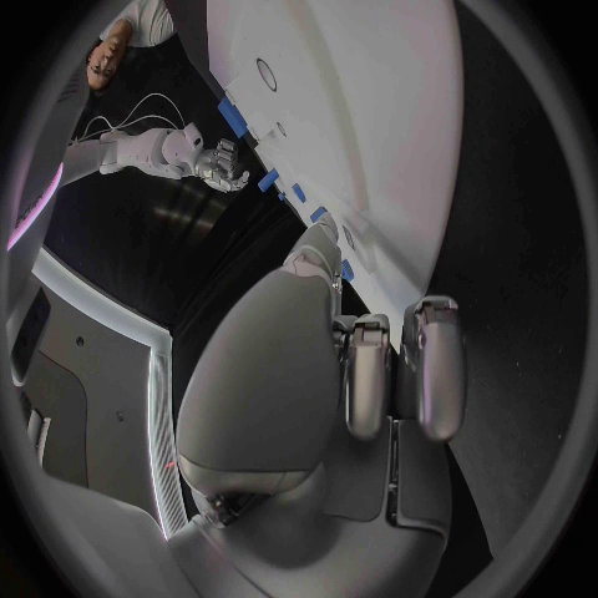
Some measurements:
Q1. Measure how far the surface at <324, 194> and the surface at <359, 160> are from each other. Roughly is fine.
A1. 8cm.

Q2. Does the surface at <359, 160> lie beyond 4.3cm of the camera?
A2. Yes.

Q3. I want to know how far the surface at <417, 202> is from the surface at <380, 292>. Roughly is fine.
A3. 14cm.

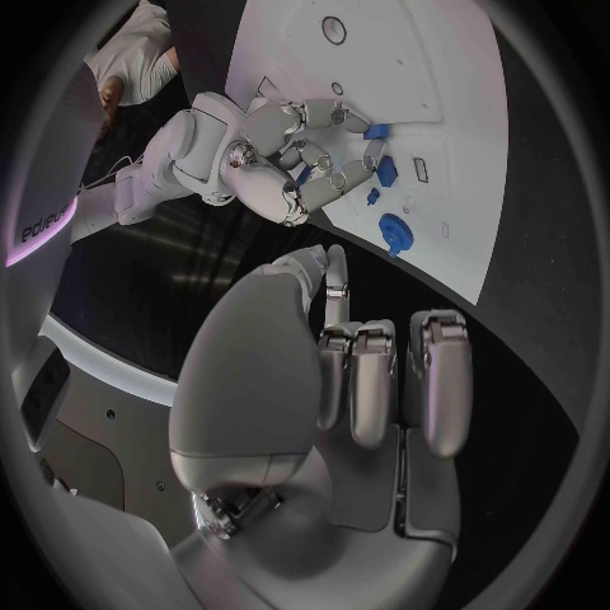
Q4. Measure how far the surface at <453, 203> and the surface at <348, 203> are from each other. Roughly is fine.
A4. 20cm.

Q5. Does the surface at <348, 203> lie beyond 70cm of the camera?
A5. No.

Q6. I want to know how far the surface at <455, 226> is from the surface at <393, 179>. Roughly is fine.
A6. 8cm.

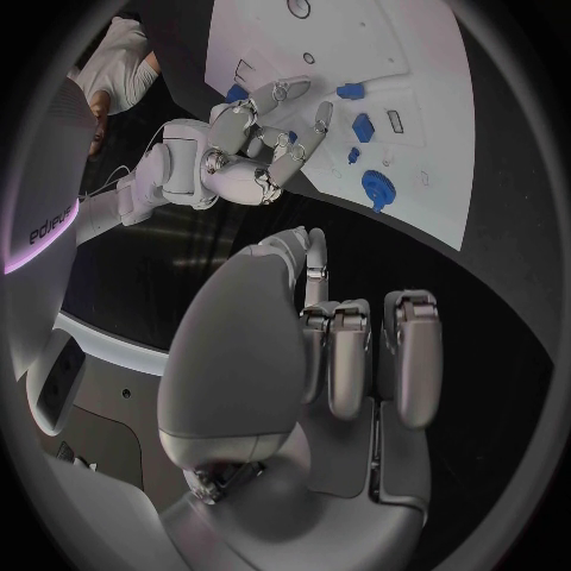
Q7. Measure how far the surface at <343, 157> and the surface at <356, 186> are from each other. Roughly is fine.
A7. 7cm.

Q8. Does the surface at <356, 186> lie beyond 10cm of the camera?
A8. Yes.

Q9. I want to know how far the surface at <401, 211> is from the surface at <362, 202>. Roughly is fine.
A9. 10cm.

